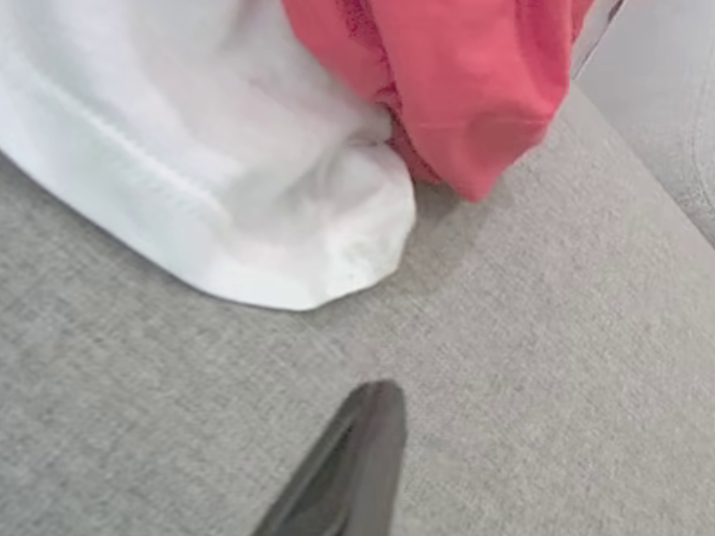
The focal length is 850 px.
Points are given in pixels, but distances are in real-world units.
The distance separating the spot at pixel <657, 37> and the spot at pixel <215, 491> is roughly 90.4 centimetres.
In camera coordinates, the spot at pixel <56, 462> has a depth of 15.0 centimetres.
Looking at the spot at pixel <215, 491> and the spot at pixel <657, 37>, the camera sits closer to the spot at pixel <215, 491>.
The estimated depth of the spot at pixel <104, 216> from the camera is 17.4 centimetres.
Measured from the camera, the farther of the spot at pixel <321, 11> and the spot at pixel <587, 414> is the spot at pixel <587, 414>.
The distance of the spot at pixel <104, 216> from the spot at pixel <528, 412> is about 11.2 centimetres.
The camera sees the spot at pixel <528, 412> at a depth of 22.1 centimetres.
